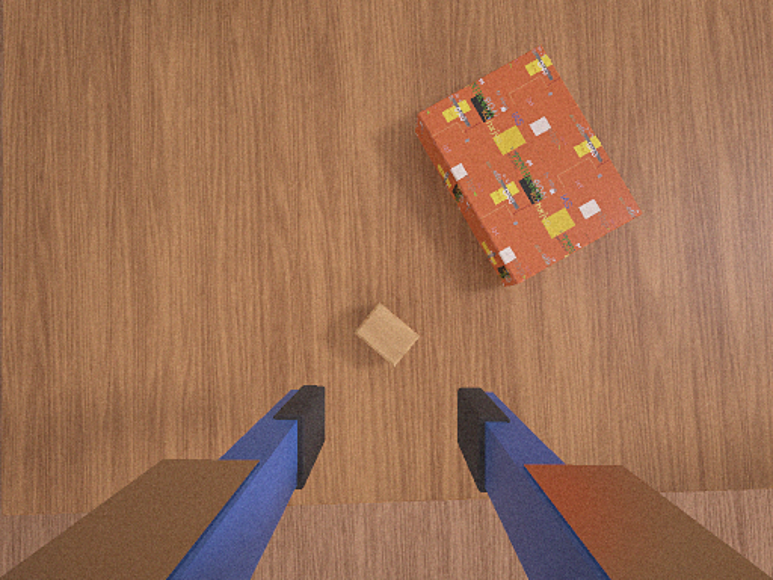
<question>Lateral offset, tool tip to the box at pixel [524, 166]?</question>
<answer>Right 8.2 centimeters</answer>
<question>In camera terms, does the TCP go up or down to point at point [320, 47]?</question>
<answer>Up</answer>
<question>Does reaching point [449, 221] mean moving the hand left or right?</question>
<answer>Right</answer>
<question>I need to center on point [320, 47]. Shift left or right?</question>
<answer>Left</answer>
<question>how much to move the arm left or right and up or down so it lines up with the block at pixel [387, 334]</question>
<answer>Left 0.3 centimeters and up 2.0 centimeters</answer>
